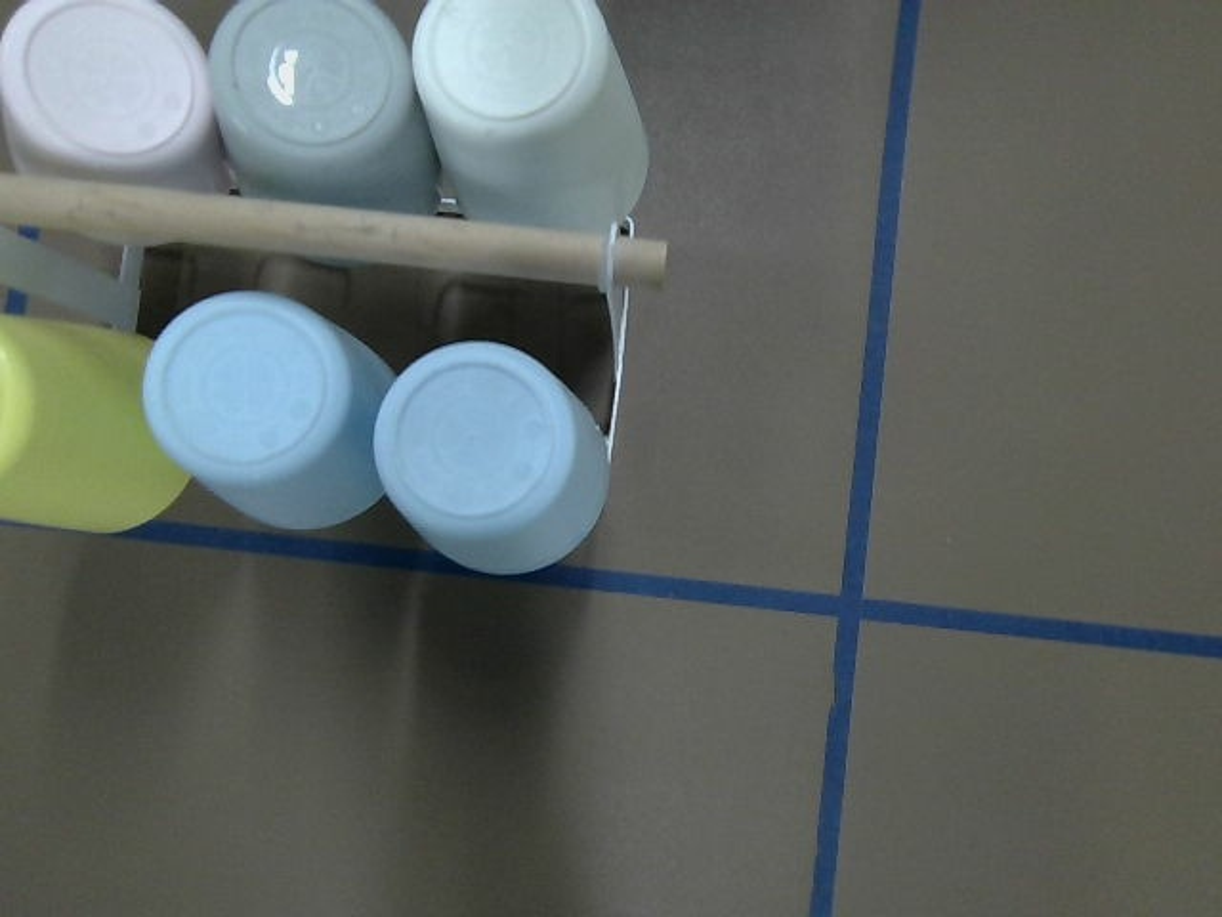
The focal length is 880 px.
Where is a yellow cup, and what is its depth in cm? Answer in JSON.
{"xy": [83, 463], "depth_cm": 26.6}
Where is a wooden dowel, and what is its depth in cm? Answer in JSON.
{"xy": [90, 209], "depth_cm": 23.2}
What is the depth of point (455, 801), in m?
0.393
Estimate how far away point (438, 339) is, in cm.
40.6
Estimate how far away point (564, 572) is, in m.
0.400
